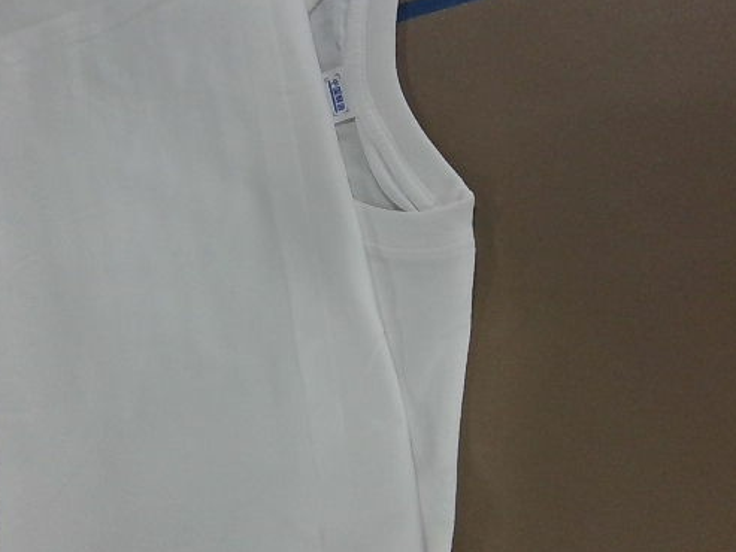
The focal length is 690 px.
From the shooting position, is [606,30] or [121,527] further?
[121,527]

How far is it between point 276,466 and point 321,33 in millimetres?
248

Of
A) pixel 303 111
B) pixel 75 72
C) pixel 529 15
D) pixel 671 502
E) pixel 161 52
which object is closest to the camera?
pixel 671 502

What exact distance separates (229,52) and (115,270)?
0.503 ft

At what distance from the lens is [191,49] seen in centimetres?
41.5

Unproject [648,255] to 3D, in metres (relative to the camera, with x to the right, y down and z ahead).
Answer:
(0.136, -0.010, 0.329)

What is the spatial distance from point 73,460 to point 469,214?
0.295 meters

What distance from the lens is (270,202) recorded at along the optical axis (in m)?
0.399

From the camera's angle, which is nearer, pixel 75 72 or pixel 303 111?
pixel 303 111

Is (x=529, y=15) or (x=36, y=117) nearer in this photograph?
(x=529, y=15)

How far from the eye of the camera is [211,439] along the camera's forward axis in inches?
16.34

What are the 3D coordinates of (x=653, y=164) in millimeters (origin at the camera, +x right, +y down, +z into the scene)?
(138, -54, 328)

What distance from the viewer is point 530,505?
34.9 centimetres

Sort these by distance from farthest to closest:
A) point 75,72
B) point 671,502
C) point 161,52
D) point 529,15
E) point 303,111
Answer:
point 75,72 > point 161,52 > point 303,111 > point 529,15 > point 671,502

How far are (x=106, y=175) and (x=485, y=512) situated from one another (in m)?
0.304

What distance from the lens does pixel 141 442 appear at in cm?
43.3

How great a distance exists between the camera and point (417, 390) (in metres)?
0.368

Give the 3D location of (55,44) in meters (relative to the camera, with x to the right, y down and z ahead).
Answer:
(-0.207, -0.154, 0.460)

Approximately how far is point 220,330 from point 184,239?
0.197 ft

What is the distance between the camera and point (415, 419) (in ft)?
1.210

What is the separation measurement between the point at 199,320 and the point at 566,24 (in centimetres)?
26.5

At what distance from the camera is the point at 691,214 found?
0.322m

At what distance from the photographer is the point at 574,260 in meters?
0.341
